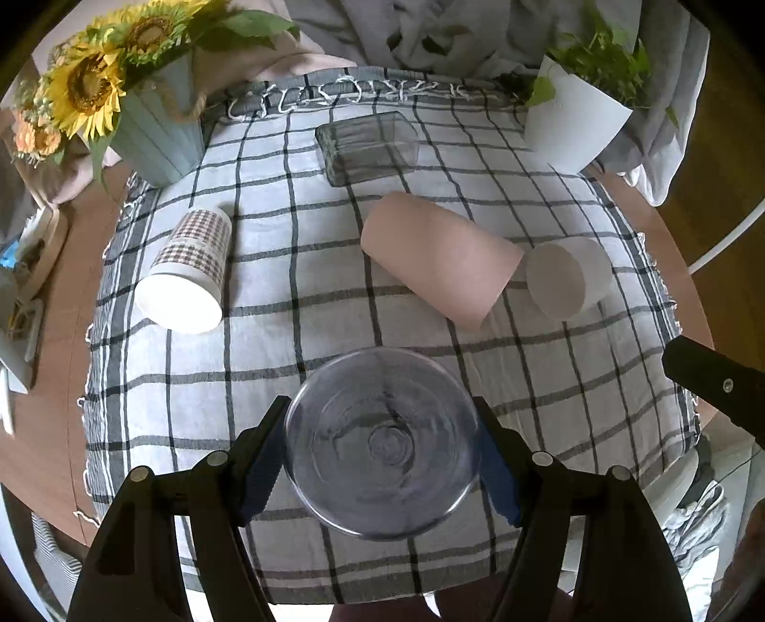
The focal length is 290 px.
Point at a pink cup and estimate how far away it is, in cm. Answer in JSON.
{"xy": [458, 266], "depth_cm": 18.2}
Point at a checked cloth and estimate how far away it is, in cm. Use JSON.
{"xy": [585, 389], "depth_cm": 21.7}
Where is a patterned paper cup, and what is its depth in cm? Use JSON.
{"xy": [181, 288], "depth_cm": 16.7}
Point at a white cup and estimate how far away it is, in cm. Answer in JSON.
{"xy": [569, 275], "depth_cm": 19.8}
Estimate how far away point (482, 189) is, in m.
0.295
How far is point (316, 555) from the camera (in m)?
0.163
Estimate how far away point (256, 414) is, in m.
0.199
